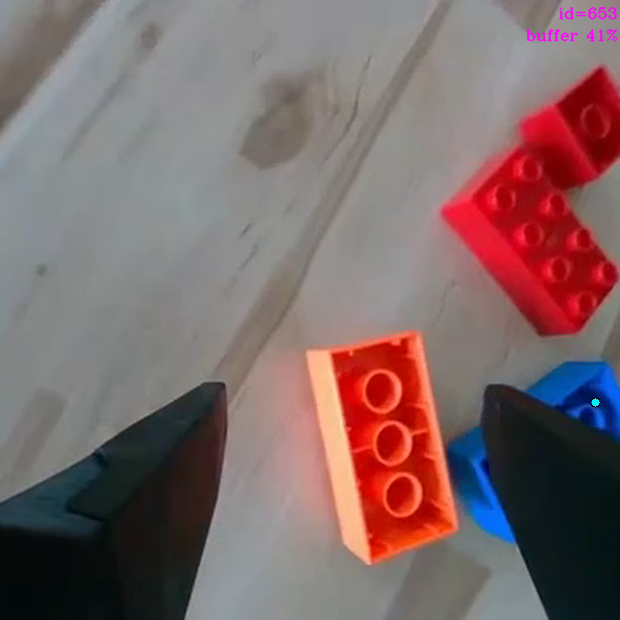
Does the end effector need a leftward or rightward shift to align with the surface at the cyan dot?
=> right
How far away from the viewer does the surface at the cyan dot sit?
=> about 20 centimetres
